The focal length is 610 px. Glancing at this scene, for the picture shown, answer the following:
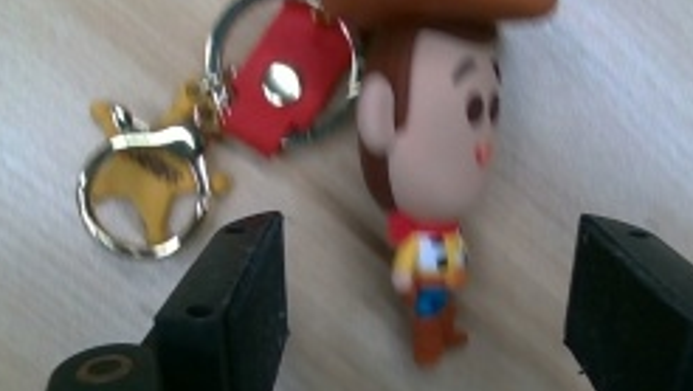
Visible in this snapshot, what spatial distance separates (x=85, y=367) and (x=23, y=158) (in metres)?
0.074

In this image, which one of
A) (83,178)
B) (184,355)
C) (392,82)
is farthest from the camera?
(83,178)

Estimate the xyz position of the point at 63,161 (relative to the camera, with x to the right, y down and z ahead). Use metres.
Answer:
(-0.057, -0.007, 0.127)

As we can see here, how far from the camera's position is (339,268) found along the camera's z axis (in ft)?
0.407

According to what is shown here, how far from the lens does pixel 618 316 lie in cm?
8.2

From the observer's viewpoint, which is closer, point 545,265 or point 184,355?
point 184,355

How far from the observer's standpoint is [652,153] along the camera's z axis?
123 mm

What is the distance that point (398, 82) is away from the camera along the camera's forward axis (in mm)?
102

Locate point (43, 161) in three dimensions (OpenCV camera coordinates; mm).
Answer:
(-61, -7, 127)

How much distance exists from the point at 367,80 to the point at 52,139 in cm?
6.6

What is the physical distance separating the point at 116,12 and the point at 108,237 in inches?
1.78

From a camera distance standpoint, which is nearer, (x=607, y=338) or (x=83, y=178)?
(x=607, y=338)

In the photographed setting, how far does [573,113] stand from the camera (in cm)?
12.3

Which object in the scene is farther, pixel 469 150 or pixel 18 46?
pixel 18 46

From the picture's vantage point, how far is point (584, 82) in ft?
0.405

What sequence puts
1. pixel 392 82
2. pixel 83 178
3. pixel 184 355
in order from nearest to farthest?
1. pixel 184 355
2. pixel 392 82
3. pixel 83 178

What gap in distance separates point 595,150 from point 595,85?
13mm

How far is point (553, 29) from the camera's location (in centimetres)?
12.4

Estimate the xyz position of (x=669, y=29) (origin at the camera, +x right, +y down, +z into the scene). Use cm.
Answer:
(6.6, -3.4, 12.3)

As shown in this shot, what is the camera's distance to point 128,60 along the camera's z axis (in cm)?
12.7

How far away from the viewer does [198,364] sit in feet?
0.228
